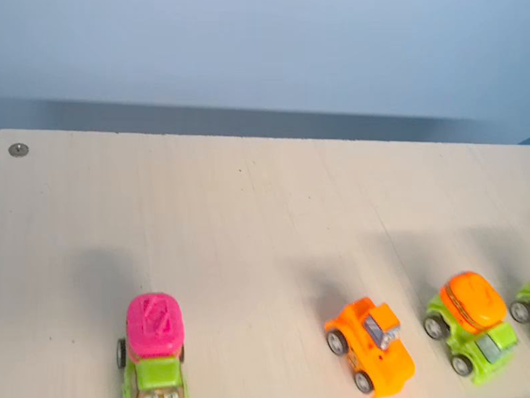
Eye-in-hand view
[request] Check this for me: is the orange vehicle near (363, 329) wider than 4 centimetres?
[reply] No.
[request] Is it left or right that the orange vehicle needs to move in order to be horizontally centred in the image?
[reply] Left.
